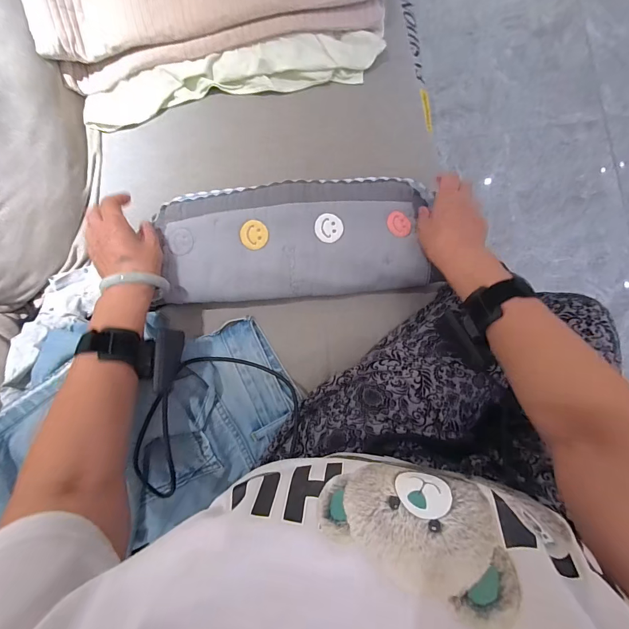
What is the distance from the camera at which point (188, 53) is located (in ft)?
1.549

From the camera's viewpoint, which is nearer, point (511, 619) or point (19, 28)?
point (511, 619)

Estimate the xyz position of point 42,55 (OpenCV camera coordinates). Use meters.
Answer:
(-0.362, -0.344, 0.451)

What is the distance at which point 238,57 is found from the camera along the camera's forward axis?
1.542ft

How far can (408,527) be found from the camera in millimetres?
187

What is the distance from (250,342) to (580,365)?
34.3 cm

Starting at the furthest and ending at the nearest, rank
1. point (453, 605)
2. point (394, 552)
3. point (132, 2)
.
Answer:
1. point (132, 2)
2. point (394, 552)
3. point (453, 605)

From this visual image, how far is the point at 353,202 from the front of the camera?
1.398 ft

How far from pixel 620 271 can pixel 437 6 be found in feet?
2.990

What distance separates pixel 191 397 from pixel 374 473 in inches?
11.42

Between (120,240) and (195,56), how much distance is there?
0.304 meters

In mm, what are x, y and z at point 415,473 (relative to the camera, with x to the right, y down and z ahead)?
(62, 98, 209)

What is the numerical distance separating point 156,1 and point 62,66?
0.540 feet

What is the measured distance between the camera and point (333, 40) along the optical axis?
47.0 centimetres

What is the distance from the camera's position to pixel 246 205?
1.394 feet

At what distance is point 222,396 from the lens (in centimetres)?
44.2

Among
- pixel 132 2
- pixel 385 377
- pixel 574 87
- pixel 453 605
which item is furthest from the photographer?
pixel 574 87

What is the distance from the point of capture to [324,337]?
460 mm

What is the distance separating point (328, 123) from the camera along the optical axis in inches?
18.66

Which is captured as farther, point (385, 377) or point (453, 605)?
point (385, 377)

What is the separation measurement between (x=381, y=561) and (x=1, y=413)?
418 millimetres

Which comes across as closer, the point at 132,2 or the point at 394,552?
the point at 394,552

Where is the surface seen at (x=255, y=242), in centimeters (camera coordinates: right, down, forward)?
(-7.3, -8.9, 42.0)
